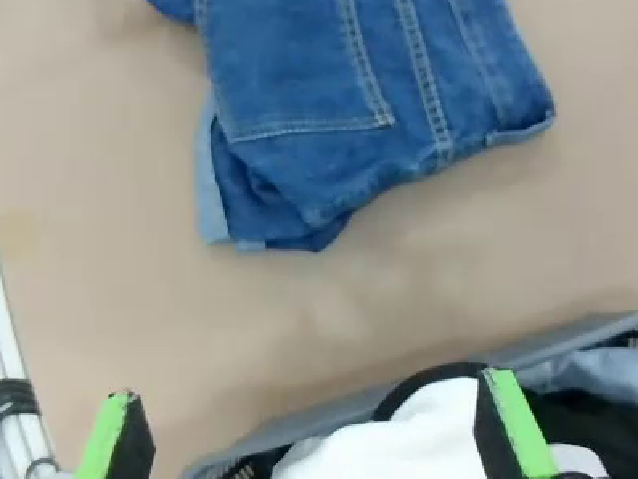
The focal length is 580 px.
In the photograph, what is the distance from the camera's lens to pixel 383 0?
0.397 metres

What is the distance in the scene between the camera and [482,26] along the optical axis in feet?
1.272

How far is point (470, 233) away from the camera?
0.400 metres

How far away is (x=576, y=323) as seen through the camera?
36.9cm

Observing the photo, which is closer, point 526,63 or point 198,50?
point 526,63

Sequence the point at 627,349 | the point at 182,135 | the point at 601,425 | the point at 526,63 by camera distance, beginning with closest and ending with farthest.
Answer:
the point at 601,425
the point at 627,349
the point at 526,63
the point at 182,135

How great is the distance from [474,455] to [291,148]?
0.215m

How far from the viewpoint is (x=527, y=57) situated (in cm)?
38.1

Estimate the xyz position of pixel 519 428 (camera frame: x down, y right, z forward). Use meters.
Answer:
(0.038, 0.040, 0.108)

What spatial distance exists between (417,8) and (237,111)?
0.149m

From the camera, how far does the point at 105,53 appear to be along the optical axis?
1.446ft

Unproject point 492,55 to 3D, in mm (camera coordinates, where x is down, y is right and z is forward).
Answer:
(-129, 120, 382)

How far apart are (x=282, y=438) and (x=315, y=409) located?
8.9cm

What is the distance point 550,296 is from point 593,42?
7.92 inches

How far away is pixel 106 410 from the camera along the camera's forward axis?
0.124 metres

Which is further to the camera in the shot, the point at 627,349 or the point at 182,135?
the point at 182,135

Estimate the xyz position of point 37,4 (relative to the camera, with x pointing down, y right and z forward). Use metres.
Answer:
(-0.210, -0.253, 0.453)

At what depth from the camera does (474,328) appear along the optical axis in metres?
0.394

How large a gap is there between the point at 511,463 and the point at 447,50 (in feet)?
1.087

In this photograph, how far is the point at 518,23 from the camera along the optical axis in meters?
0.411

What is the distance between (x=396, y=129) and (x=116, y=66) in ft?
0.759

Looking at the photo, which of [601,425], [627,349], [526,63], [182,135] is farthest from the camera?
[182,135]

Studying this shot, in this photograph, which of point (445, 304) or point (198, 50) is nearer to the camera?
point (445, 304)
